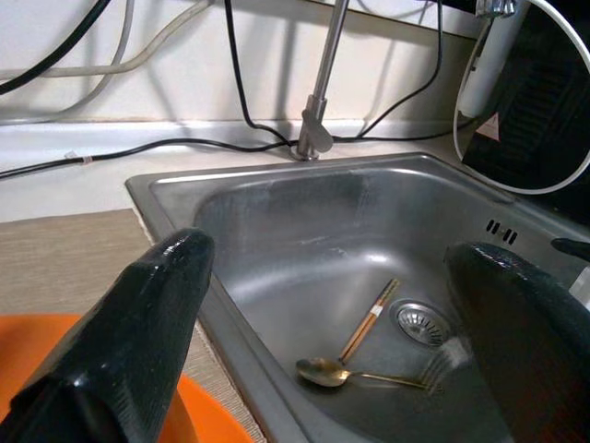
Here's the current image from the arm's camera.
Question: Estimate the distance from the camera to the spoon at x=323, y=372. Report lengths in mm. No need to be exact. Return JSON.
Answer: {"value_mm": 461}

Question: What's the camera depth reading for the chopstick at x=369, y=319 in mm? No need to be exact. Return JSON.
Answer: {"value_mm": 579}

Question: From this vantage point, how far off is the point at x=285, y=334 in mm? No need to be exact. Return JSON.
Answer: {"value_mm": 518}

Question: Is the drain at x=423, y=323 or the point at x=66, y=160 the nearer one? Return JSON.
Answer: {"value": "point at x=66, y=160"}

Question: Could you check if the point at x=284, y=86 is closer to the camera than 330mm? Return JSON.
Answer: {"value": false}

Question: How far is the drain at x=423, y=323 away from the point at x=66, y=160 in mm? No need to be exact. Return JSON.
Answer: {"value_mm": 548}

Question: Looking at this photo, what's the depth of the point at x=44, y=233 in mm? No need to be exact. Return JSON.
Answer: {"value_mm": 312}

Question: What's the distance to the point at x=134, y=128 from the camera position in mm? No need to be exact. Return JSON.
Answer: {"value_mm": 464}

